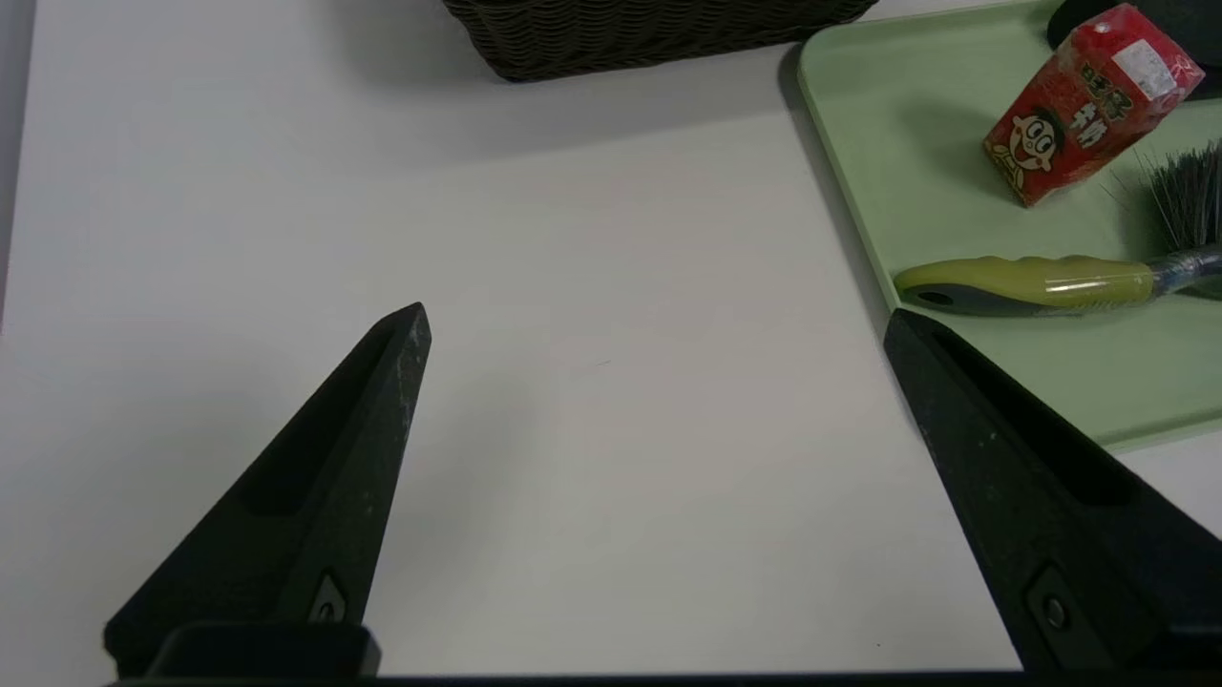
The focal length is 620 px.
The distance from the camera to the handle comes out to 28.9 cm.
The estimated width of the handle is 2.8 cm.
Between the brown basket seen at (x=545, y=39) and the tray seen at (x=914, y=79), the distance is 22.2 cm.
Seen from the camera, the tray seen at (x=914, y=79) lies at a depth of 36.7 cm.
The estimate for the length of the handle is 11.6 cm.
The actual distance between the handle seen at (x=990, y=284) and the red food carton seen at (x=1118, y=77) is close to 9.9 cm.
